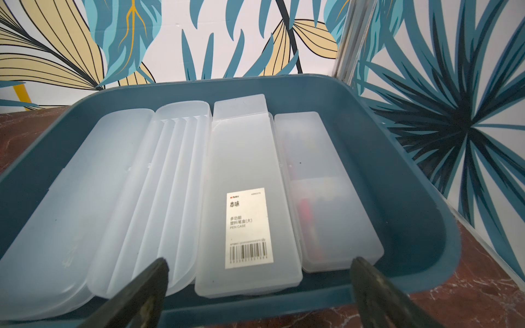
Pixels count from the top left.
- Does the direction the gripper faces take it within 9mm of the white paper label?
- nope
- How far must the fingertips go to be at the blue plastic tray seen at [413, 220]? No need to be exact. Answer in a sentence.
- Distance from the claw tips to the blue plastic tray is estimated at 134mm.
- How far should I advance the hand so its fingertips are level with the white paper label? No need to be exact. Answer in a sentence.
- The forward distance from the fingertips along the gripper's pointing direction to the white paper label is 32mm.
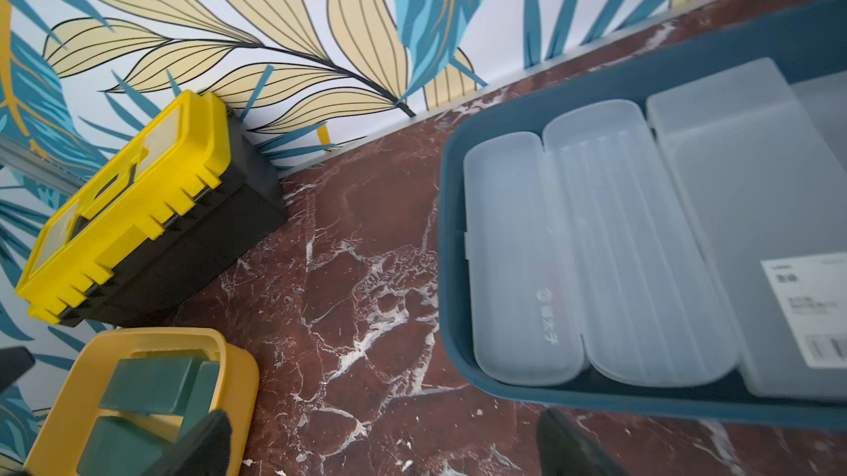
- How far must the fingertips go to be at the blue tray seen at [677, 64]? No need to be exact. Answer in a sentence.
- Distance from the claw tips to the blue tray is estimated at 341mm.
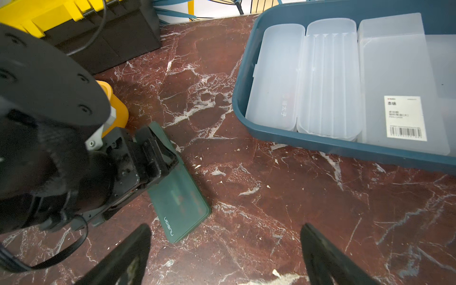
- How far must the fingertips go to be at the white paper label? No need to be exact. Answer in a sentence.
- Distance from the claw tips to the white paper label is estimated at 250mm.
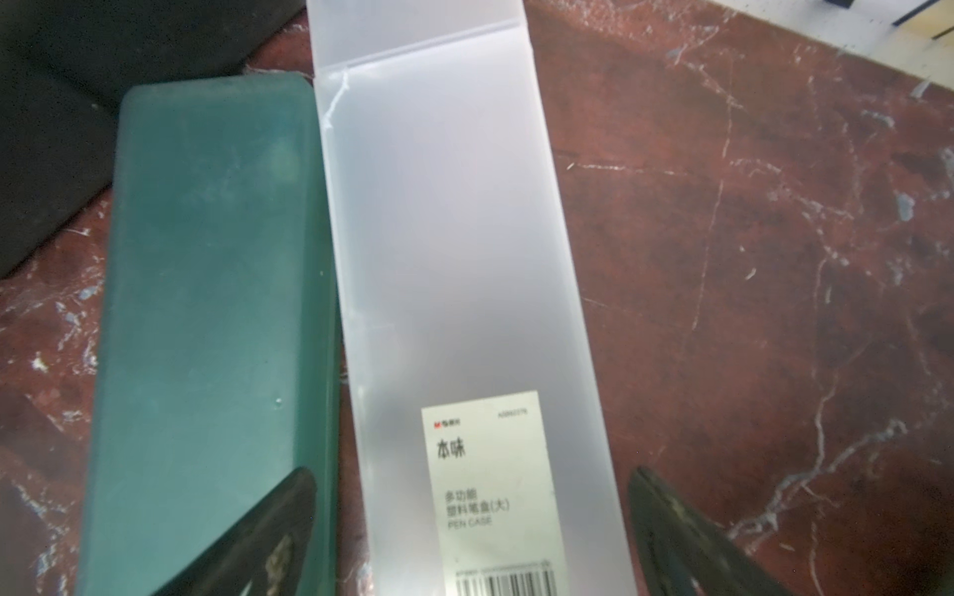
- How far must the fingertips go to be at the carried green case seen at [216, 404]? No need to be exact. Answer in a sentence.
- Distance from the claw tips to the carried green case is estimated at 79mm.
